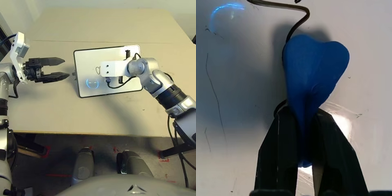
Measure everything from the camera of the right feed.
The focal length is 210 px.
The camera sees the eraser at pixel (x=314, y=78) at a depth of 0.108 m.
Going straight from the eraser at pixel (x=314, y=78) to point (x=274, y=129) covers 0.033 m.
Between point (x=344, y=168) and point (x=341, y=63), the one closer to the camera is point (x=344, y=168).
Point (x=329, y=73) and point (x=318, y=80) sit about 0.007 m from each other.
Measured from the camera, point (x=329, y=73) is 0.109 m away.
Relative to the camera, point (x=274, y=129) sits at a depth of 0.094 m.
The distance between the lens and point (x=320, y=115) is 0.105 m.
Point (x=318, y=80) has a depth from the camera of 0.108 m.
